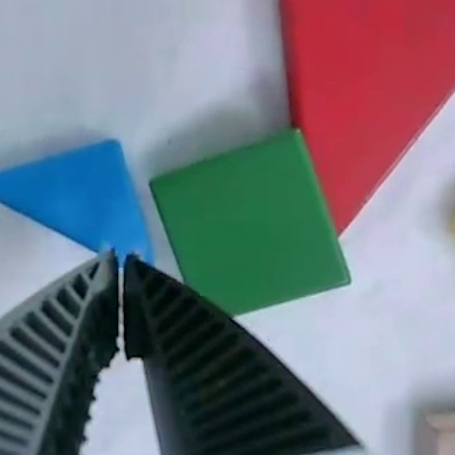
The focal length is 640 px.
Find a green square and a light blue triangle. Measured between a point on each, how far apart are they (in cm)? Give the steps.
Green square: pixel (251, 221), depth ≈ 13.4 cm
Light blue triangle: pixel (73, 196), depth ≈ 13.4 cm
Offset across the image ≈ 3.7 cm
Depth offset = 13.4 - 13.4 = 0.0 cm
Straight-line distance = √(offset across the image² + depth offset²) = √(3.7² + 0.0²) = 3.7 cm
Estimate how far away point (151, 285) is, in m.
0.119
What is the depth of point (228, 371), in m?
0.098
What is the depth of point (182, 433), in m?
0.089
